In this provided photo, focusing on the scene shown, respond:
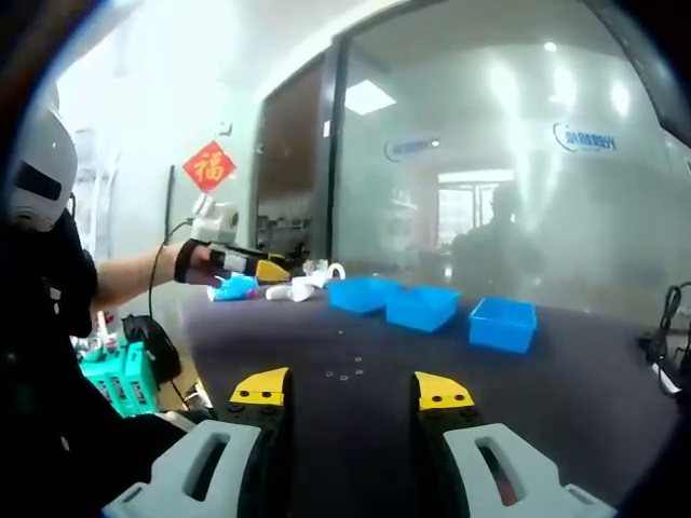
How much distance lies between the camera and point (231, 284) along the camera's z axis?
559 mm

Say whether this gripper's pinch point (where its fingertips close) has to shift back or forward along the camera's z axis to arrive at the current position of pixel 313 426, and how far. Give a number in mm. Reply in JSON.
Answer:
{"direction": "forward", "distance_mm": 44}

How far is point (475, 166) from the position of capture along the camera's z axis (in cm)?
61.0

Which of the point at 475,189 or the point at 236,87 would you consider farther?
the point at 236,87

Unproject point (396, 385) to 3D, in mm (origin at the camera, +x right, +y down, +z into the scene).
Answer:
(47, 141, 242)

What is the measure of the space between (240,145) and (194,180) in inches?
18.52

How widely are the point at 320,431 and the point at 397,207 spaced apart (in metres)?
0.775

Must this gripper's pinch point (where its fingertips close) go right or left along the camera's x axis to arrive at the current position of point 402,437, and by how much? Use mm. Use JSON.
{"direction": "right", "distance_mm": 29}

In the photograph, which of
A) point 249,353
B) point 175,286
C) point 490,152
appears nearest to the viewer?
point 249,353

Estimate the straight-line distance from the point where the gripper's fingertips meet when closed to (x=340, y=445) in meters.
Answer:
0.101

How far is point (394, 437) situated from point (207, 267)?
339mm

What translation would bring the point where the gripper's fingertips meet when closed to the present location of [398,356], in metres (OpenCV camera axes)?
(0.051, 0.077, 0.188)

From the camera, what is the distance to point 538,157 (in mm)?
464

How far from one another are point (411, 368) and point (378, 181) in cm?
75.5

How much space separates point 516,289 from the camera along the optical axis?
565 mm

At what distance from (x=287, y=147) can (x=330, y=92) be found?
578 millimetres

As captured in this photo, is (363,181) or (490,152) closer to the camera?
(490,152)

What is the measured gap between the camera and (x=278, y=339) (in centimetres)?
35.9

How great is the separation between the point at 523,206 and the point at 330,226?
2.594 feet

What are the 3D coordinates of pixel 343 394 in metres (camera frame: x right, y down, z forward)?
(-0.014, 0.141, 0.226)

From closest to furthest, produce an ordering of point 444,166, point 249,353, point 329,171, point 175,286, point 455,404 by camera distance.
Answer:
1. point 455,404
2. point 249,353
3. point 444,166
4. point 329,171
5. point 175,286

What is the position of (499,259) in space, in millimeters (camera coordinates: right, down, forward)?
(431, -22, 597)

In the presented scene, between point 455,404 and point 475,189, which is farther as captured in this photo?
point 475,189

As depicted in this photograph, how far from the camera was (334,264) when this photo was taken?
101.3 centimetres

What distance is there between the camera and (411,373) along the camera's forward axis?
0.268 meters

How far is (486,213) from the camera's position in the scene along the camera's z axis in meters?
0.609

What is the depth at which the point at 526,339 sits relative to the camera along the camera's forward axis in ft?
0.899
